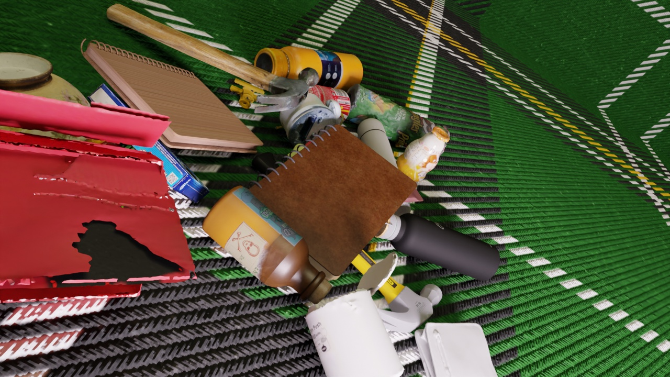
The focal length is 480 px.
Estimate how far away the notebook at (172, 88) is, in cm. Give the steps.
Edges: (82, 40), (262, 143)
True size ≈ 27.0 cm
Size in pixels = √((262 − 82)² + (143 − 40)²) = 207 px
Distance from the camera = focal length × true size ÷ size in pixels = 480 × 27.0 ÷ 207 = 62.6 cm
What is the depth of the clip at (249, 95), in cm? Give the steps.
Edges: (234, 79), (263, 94)
True size ≈ 5.3 cm
Size in pixels = √((263 − 234)² + (94 − 79)²) = 33 px
Distance from the camera = focal length × true size ÷ size in pixels = 480 × 5.3 ÷ 33 = 77.1 cm
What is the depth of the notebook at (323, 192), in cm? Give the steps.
Edges: (403, 173), (312, 265)
True size ≈ 17.7 cm
Size in pixels = √((403 − 312)² + (265 − 173)²) = 129 px
Distance from the camera = focal length × true size ÷ size in pixels = 480 × 17.7 ÷ 129 = 65.9 cm
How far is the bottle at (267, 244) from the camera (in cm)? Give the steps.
Edges: (216, 202), (324, 297)
True size ≈ 16.4 cm
Size in pixels = √((324 − 216)² + (297 − 202)²) = 144 px
Distance from the camera = focal length × true size ÷ size in pixels = 480 × 16.4 ÷ 144 = 54.7 cm
